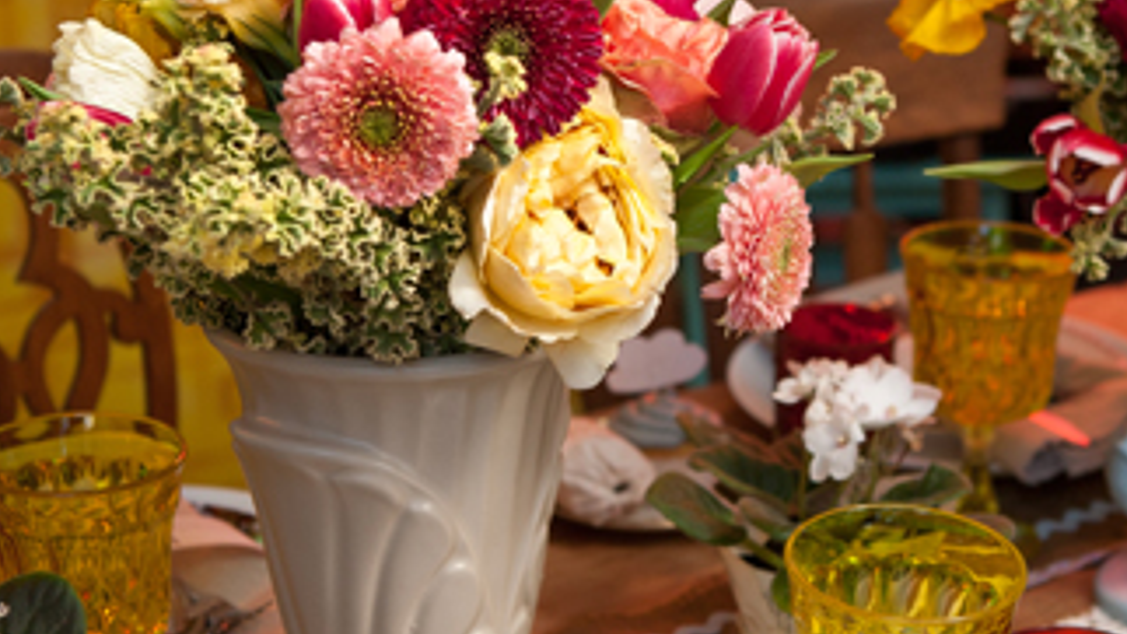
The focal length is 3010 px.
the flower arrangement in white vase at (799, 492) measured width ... 0.12 meters.
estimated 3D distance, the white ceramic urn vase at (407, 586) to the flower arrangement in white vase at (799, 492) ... 0.23 meters.
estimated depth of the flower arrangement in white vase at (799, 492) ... 1.33 meters.
